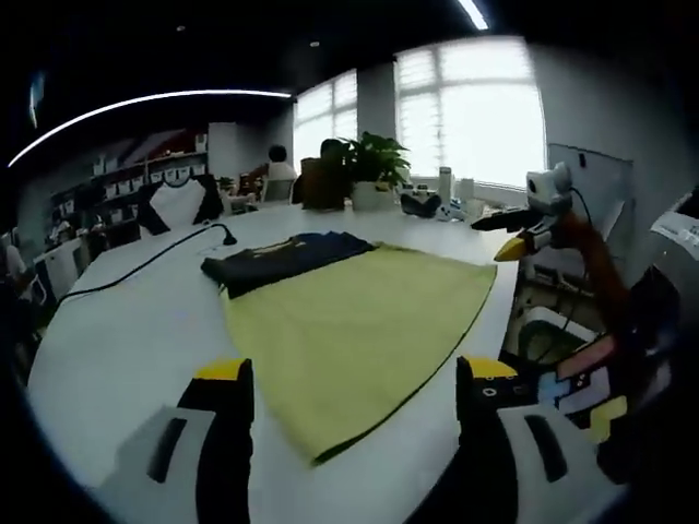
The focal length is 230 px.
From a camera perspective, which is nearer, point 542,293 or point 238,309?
point 238,309

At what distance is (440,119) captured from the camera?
211.7 centimetres

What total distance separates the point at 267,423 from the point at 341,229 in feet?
1.829

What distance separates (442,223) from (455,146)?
192.0 cm

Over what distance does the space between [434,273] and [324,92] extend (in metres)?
4.065

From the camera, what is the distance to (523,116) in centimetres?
147.1

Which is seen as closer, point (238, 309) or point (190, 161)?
point (238, 309)

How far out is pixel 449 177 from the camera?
1054 mm

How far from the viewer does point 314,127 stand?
3534 millimetres

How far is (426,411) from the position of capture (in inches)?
5.07

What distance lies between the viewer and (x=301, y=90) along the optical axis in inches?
133.00

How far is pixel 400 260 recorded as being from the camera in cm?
40.4

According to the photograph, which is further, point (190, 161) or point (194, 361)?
point (190, 161)

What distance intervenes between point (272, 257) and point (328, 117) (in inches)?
145.07

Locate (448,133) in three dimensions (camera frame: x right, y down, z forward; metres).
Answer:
(1.006, -1.380, 2.122)

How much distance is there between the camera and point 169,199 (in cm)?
82.7

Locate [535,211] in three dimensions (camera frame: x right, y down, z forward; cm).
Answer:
(29.6, -7.9, 29.0)

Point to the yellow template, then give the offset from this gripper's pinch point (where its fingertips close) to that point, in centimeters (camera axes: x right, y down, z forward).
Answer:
(360,328), offset (0.6, 1.9, 10.0)
